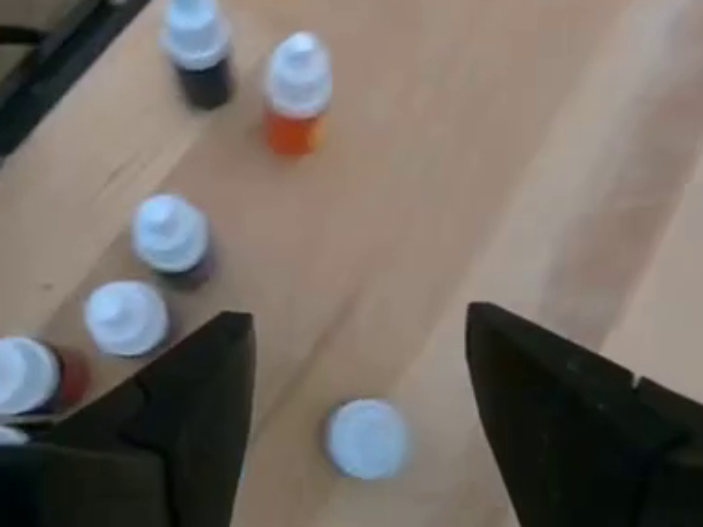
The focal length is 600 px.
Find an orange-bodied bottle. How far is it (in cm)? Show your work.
Position in the image: (300, 63)
Edges: (267, 93), (332, 96)
Size in the image = √((332 - 267)² + (96 - 93)²) = 65 px
Real size ≈ 1.8 cm
Depth = focal length × real size / size in the image = 600 × 1.8 / 65 = 16.6 cm
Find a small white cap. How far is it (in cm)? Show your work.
Position in the image: (366, 423)
Edges: (327, 439), (408, 439)
Size in the image = 408 - 327 = 81 px
Real size ≈ 1.8 cm
Depth = focal length × real size / size in the image = 600 × 1.8 / 81 = 13.3 cm
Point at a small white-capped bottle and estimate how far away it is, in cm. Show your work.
Position in the image: (195, 39)
Edges: (164, 45), (228, 42)
Size in the image = √((228 - 164)² + (45 - 42)²) = 64 px
Real size ≈ 1.8 cm
Depth = focal length × real size / size in the image = 600 × 1.8 / 64 = 16.9 cm
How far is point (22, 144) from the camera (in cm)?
18.8
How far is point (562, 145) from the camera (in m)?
0.198
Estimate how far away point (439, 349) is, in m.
0.177
